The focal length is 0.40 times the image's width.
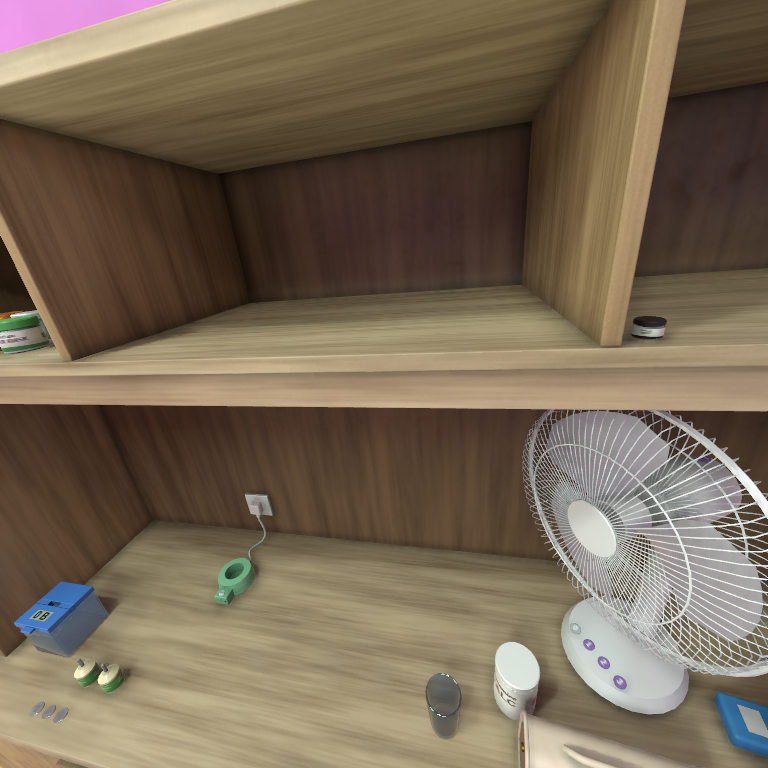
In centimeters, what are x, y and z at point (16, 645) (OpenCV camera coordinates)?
(-97.1, 69.1, 88.3)

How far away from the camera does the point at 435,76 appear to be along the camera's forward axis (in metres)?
0.39

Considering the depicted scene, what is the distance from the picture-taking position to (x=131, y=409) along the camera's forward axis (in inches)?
41.95

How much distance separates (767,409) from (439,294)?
1.589 ft

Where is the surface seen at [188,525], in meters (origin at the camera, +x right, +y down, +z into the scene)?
(-0.723, 0.523, 1.237)

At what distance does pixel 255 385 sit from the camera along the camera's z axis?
1.357 feet

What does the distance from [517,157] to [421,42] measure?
37.1 cm

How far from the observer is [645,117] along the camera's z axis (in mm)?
240

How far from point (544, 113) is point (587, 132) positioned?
0.751 ft

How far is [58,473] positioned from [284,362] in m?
1.07

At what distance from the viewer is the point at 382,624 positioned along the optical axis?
33.55 inches

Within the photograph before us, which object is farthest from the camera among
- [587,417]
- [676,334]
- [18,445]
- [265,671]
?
[18,445]

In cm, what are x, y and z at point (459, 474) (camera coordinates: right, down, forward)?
(20.6, 24.7, 91.3)

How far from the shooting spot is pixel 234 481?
110.3 centimetres

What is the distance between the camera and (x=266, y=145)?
0.57m

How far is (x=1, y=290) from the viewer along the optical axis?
85.9 centimetres

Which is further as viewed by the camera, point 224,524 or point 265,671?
point 224,524

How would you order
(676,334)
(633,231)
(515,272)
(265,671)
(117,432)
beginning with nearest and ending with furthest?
1. (633,231)
2. (676,334)
3. (515,272)
4. (265,671)
5. (117,432)

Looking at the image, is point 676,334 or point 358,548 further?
point 358,548

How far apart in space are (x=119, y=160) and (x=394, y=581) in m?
1.10

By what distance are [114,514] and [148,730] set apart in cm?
66.8

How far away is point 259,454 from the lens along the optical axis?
3.387ft

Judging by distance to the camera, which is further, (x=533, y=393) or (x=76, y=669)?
(x=76, y=669)
